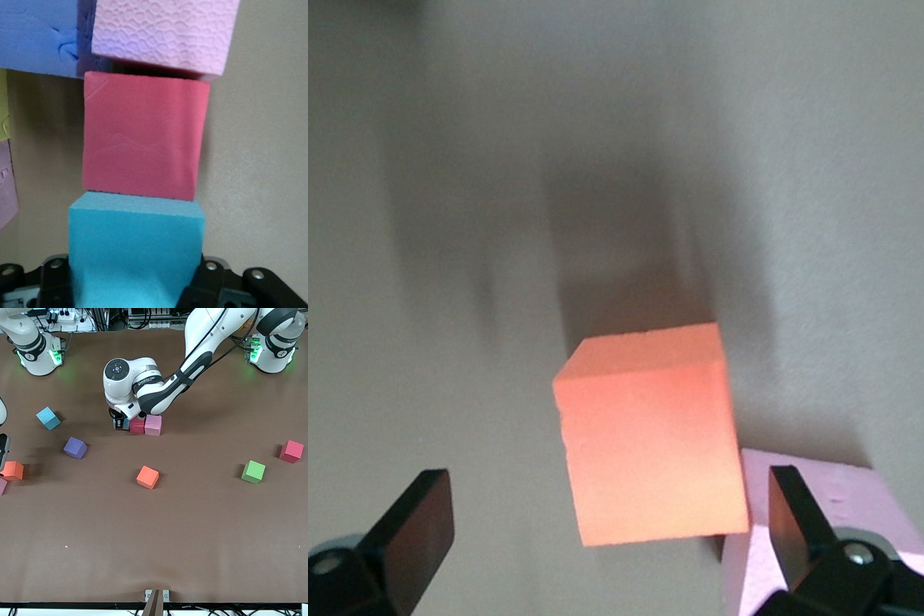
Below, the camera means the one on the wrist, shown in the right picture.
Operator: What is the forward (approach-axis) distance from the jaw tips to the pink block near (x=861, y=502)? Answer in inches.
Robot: about 1.2 inches
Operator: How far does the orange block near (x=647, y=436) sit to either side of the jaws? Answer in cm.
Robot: right: 1.1 centimeters
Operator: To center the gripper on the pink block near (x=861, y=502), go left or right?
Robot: right
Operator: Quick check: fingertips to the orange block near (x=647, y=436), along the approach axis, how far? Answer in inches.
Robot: about 0.6 inches
